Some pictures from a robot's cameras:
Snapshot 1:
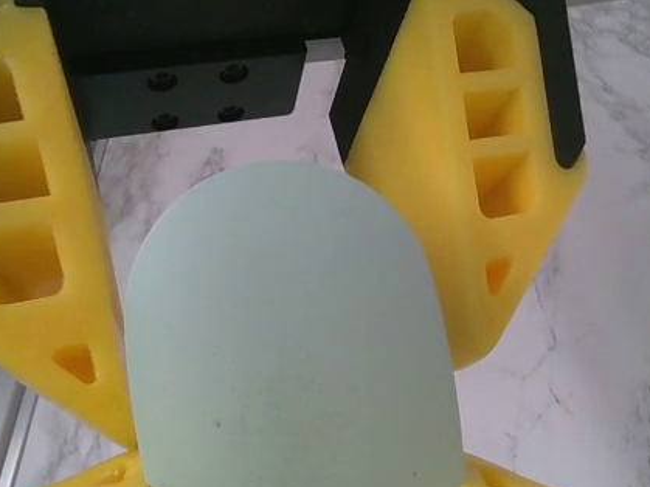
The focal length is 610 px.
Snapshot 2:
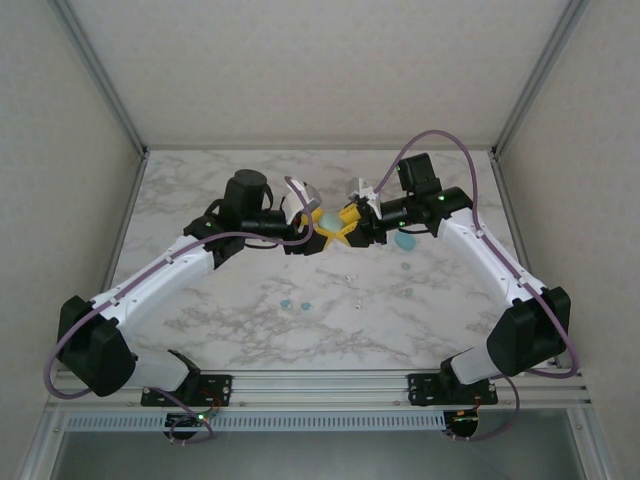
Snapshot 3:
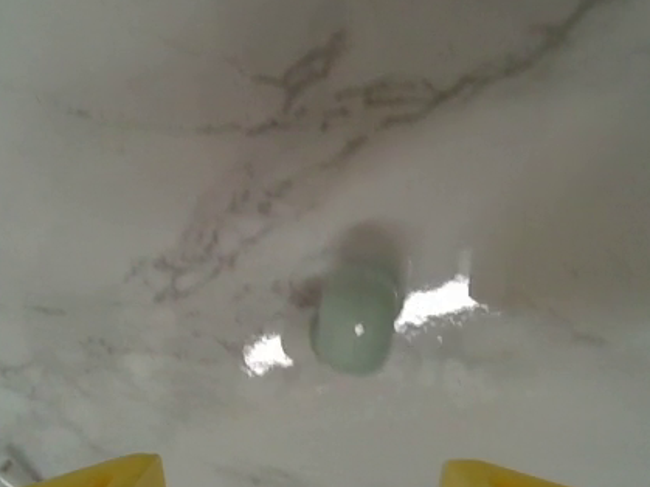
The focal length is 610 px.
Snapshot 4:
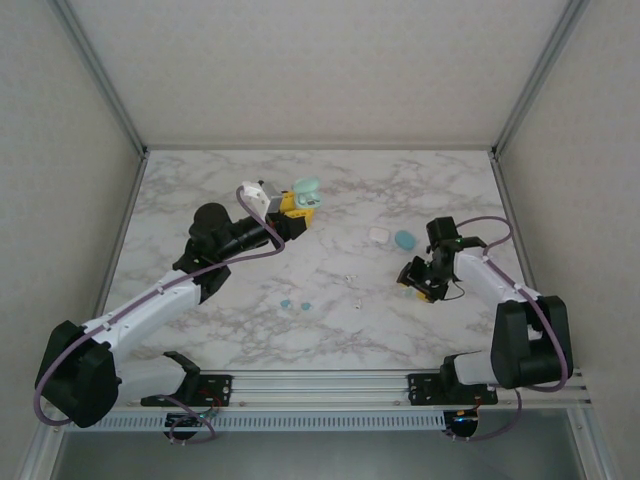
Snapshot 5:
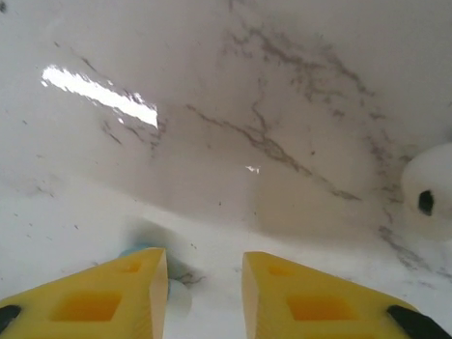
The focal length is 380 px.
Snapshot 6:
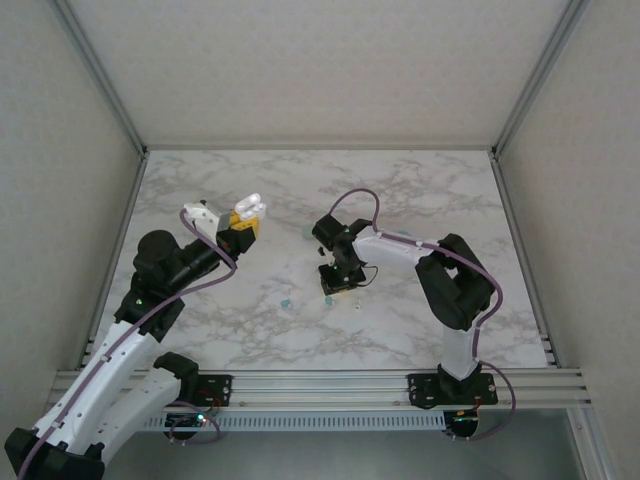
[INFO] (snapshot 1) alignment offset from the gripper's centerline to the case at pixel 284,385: Left by 0.3 cm; up by 2.5 cm.
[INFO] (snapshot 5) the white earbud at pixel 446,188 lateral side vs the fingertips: Right.
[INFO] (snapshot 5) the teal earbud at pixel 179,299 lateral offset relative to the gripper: Left by 0.9 cm.
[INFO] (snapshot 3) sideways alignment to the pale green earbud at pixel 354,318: Right by 0.8 cm.
